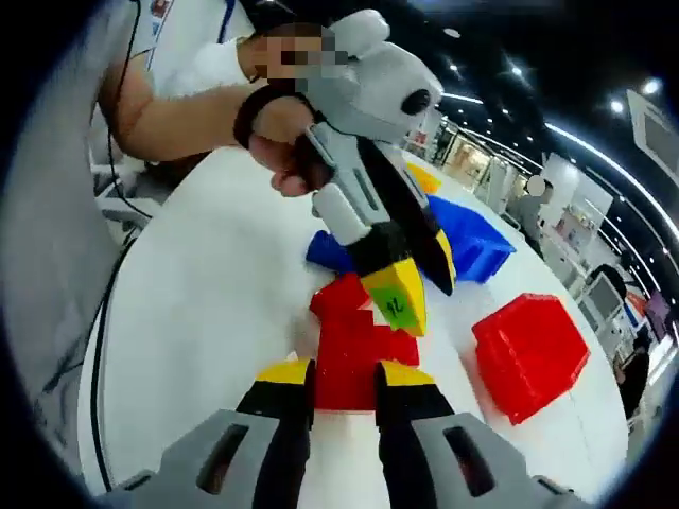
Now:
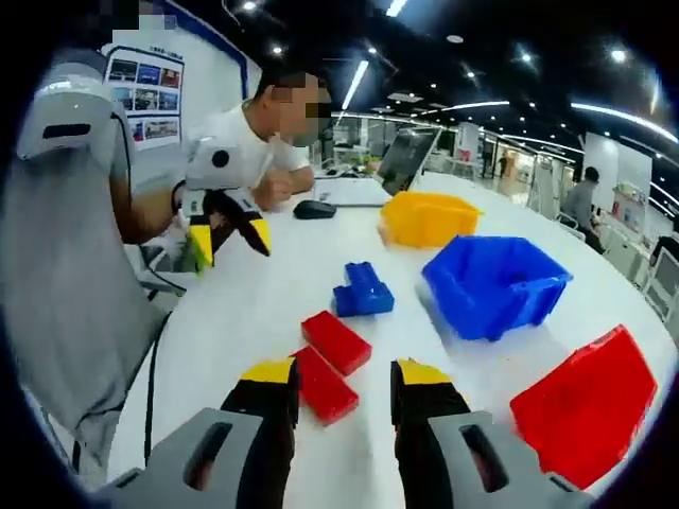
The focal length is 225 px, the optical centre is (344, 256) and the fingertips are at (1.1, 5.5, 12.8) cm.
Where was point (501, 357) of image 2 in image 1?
[456, 299]
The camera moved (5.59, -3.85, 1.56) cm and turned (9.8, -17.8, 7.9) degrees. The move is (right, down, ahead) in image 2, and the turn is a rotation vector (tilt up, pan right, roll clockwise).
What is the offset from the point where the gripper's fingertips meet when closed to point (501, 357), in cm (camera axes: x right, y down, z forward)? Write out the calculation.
Same point in image 1: (456, 299)
Lens distortion: too large to triangulate
Depth by eye ≈ 17.3 cm
Right of the camera ≈ 16.3 cm
Down from the camera ≈ 10.6 cm
Offset = (right, down, depth) - fingertips = (16.3, 10.6, 17.3) - (1.1, 5.5, 12.8) = (15.2, 5.1, 4.5) cm
Would closing now pinch that exact spot? no
